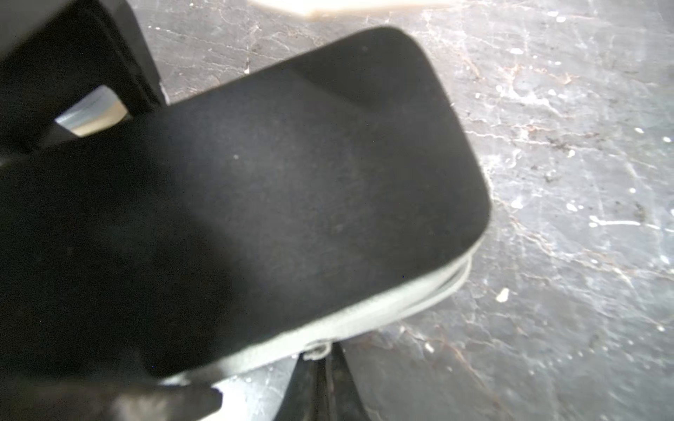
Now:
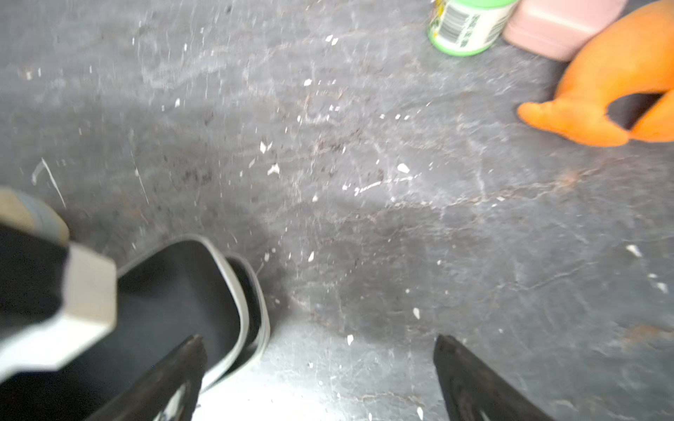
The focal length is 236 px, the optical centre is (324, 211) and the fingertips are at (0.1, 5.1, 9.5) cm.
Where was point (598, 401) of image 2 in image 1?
out of view
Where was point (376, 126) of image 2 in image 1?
[630, 140]
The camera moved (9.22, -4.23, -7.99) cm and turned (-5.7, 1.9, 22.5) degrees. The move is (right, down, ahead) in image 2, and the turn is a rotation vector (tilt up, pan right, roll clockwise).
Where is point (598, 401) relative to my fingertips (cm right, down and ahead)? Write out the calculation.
In image 1: out of view, so can't triangulate
Estimated depth ≈ 14.6 cm
Right of the camera ≈ 17.0 cm
Down from the camera ≈ 10.9 cm
Offset = (right, down, depth) - fingertips = (17.0, 10.9, 14.6) - (0.1, 5.1, 9.5) = (16.9, 5.8, 5.1) cm
Would closing now pinch that exact spot? no
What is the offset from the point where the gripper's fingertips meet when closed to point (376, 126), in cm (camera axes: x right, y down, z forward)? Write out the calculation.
In image 1: (630, 140)
Lens distortion: small
With the camera's turn undone = (630, 140) rotated by (5.7, -1.9, -22.5) degrees = (572, 3)
Disparity in x = 572 - 376 = 196 px
Pixels from centre = 572 - 324 = 248 px
Depth = (focal length * move right - pixels from centre * move ahead) / disparity = (236 * 9.22 - 248 * (-7.99)) / 196 = (2175.92 - (-1981.52)) / 196 = 4157.44 / 196 = 21.2 cm
Right of the camera ≈ 4.7 cm
Down from the camera ≈ -7.1 cm
Offset = (right, down, depth) - fingertips = (4.7, -7.1, 21.2) - (0.1, 5.1, 9.5) = (4.6, -12.2, 11.7) cm
Would closing now pinch that exact spot? no
